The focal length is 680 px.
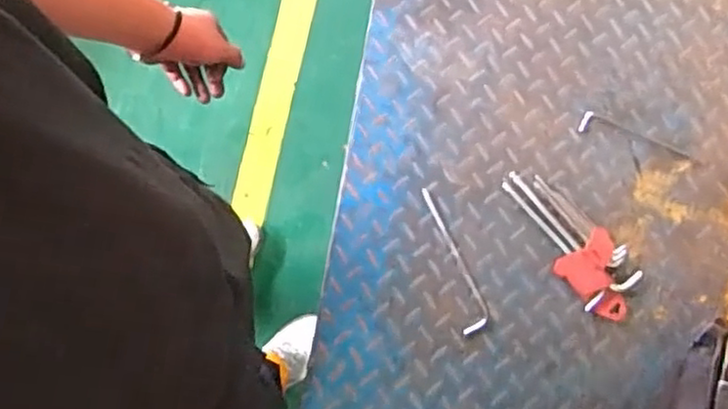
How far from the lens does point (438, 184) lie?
86.3 cm

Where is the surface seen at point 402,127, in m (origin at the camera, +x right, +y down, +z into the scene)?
(0.050, -0.100, 0.883)

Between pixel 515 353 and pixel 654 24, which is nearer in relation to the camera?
pixel 515 353

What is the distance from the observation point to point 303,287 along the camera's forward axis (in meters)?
1.518

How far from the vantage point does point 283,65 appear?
1.693 m

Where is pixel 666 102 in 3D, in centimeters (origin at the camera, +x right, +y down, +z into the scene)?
(40.0, -13.6, 89.2)

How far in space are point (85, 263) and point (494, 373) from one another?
2.066ft

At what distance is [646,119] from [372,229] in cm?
39.0

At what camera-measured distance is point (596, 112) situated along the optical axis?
0.889m

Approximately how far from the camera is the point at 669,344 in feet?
2.669

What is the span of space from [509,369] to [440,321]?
0.100m

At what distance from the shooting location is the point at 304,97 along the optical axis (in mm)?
1662

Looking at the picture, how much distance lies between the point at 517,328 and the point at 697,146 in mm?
338

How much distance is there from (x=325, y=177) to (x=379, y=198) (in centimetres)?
75.0

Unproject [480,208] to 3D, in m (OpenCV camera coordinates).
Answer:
(0.148, 0.005, 0.860)

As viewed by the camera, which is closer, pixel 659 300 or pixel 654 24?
pixel 659 300

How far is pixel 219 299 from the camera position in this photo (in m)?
0.403

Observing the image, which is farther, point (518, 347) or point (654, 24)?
point (654, 24)

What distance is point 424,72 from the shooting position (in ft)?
2.965

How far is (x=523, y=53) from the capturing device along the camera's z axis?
90.8 centimetres

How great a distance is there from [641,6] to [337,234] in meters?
0.518
